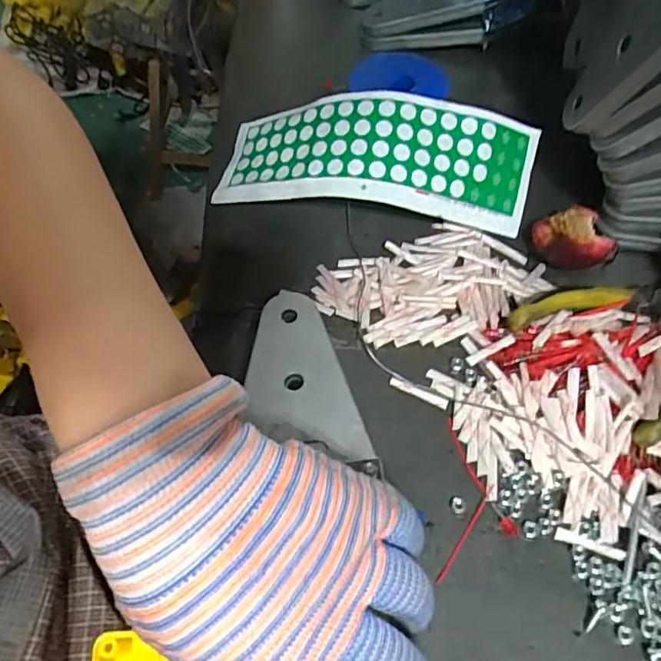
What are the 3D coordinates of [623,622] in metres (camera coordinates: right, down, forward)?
(0.129, 0.129, 0.246)

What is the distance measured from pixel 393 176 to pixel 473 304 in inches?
3.57

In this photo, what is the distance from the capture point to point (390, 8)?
490 millimetres

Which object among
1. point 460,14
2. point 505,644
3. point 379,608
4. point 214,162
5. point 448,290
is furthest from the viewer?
point 214,162

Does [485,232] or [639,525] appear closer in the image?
[639,525]

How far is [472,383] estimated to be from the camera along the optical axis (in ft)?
1.005

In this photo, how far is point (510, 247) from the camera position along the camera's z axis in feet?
1.184

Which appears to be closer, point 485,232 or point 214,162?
point 485,232

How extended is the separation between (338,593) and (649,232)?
302mm

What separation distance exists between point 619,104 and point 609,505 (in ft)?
0.685

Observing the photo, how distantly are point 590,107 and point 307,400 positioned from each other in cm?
22.4

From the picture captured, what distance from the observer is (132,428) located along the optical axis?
0.534ft

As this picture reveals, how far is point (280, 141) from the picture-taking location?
36.9cm

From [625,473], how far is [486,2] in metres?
0.385

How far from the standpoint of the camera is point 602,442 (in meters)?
0.281

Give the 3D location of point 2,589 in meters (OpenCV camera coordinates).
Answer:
(-0.163, 0.128, 0.277)

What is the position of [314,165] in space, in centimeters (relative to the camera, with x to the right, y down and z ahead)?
(-1.0, -10.2, 34.6)

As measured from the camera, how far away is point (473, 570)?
0.256 m

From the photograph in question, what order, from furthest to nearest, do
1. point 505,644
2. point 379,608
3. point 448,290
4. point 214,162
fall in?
point 214,162
point 448,290
point 505,644
point 379,608

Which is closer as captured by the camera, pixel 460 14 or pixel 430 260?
pixel 430 260

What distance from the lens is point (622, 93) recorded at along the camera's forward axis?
0.292 meters

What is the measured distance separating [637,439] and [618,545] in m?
0.053

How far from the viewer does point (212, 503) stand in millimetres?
171
